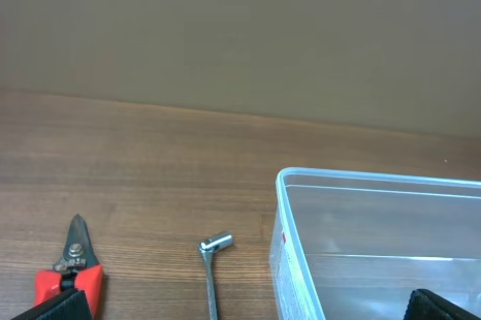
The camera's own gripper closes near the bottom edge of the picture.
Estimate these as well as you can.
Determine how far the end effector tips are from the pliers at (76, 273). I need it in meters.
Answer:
0.232
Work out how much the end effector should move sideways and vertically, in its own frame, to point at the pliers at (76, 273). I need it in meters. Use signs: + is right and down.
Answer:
(-0.143, 0.112)
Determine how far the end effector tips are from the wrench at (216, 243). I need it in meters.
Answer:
0.233
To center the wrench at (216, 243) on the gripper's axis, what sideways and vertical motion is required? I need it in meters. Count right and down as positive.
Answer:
(-0.033, 0.120)
